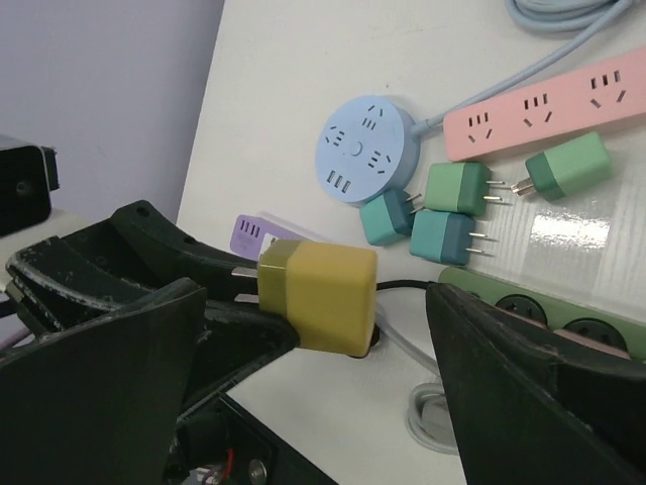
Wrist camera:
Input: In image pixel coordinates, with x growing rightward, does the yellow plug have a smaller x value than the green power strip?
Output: Yes.
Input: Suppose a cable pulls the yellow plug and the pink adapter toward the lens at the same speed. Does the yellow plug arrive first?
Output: Yes.
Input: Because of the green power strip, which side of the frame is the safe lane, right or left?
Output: Left.
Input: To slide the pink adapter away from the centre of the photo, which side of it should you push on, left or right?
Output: Left.
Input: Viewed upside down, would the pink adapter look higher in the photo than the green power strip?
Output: No.
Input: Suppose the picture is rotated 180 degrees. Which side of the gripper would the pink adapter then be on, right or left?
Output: Left.
